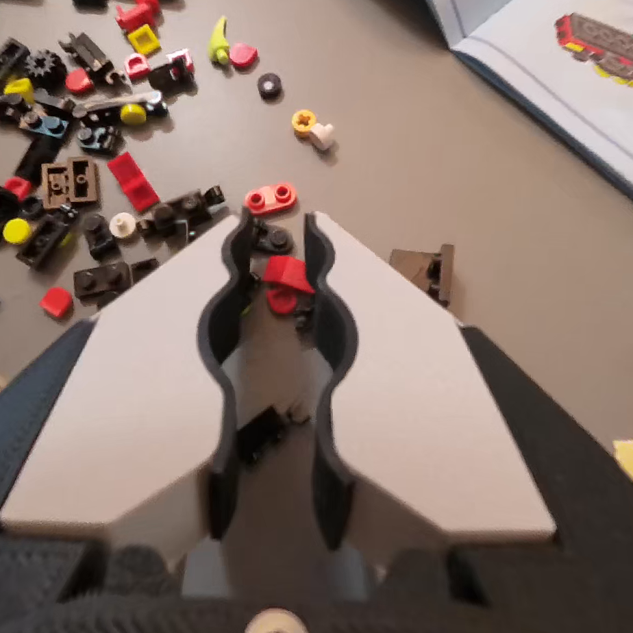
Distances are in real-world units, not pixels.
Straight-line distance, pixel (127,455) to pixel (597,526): 0.057m.
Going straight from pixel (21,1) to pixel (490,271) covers 0.190m.
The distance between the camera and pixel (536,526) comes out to 0.068m.
